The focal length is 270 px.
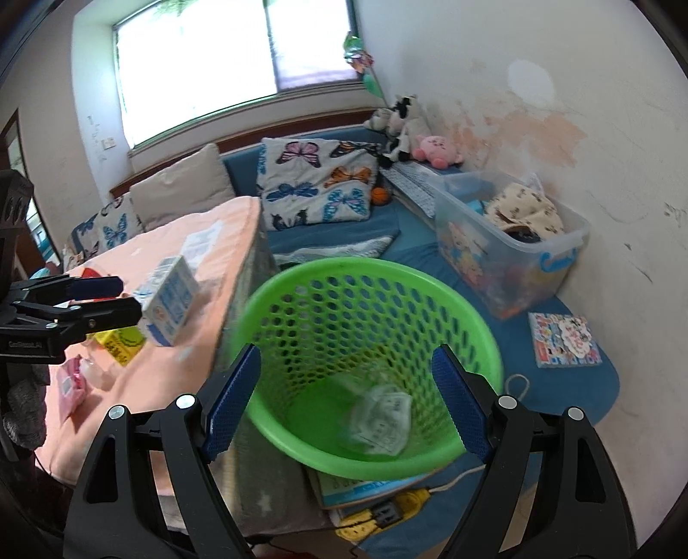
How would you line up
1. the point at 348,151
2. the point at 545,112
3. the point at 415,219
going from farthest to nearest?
the point at 348,151, the point at 415,219, the point at 545,112

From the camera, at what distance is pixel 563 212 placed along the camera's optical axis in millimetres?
539

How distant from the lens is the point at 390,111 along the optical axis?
46.79 inches

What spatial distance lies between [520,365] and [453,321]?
344mm

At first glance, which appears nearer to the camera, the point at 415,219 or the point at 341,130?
the point at 415,219

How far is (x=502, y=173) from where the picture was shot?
757 millimetres

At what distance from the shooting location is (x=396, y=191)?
1.188 metres

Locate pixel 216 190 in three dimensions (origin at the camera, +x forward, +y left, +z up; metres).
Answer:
(1.156, 0.649, 0.433)

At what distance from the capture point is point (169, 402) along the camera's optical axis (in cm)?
20.7

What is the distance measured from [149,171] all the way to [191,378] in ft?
5.919

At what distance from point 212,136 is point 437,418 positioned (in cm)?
218.6

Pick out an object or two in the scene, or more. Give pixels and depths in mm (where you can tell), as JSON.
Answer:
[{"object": "yellow power strip", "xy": [411, 502]}, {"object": "pink-covered table", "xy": [142, 387], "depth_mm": 220}, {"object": "clear storage box", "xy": [512, 245]}, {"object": "picture book", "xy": [563, 340], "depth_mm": 488}, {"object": "green plastic basket", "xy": [370, 301], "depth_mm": 374}]

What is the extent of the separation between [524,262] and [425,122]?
94.1 centimetres

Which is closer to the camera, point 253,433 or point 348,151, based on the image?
point 253,433

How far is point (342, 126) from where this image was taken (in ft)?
4.839

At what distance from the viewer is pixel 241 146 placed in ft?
4.619

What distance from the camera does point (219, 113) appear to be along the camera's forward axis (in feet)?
5.146

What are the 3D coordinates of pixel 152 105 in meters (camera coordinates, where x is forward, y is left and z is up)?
(1.400, 1.616, 1.435)
